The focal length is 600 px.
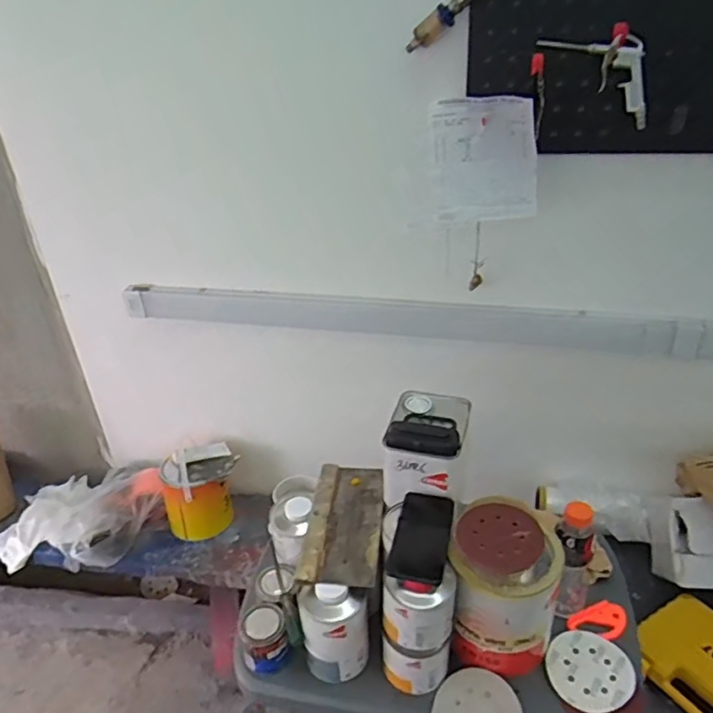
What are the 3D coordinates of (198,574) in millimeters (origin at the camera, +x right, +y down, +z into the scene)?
(-373, 515, 1403)

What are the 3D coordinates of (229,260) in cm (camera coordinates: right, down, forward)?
(-31.7, -23.9, 148.6)

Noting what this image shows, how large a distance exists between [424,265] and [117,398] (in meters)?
0.954

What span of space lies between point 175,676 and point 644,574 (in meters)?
1.250

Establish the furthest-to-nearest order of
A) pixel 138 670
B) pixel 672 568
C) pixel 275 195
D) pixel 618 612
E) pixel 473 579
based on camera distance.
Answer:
pixel 138 670 > pixel 275 195 > pixel 672 568 > pixel 618 612 > pixel 473 579

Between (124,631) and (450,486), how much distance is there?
4.343 feet

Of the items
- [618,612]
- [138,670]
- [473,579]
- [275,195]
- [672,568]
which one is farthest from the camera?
[138,670]

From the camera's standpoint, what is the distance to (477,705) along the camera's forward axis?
0.867 meters

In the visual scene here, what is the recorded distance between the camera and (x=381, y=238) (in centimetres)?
127.1

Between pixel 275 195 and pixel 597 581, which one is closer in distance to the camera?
pixel 597 581

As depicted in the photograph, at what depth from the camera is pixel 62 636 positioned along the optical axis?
5.778 ft

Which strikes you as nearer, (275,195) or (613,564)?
(613,564)

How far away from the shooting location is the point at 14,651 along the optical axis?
173.7 cm

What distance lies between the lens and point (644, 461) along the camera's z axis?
4.326ft

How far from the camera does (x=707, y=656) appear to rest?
1.002 m

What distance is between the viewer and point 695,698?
37.87 inches

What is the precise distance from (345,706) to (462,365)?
76.4cm

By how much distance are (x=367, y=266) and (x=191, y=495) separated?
68.2 centimetres

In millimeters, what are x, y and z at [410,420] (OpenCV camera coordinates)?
(92, 107, 1002)

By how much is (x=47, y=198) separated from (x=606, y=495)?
143.8cm

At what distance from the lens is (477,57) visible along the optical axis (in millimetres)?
1022

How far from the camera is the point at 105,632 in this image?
1749 millimetres
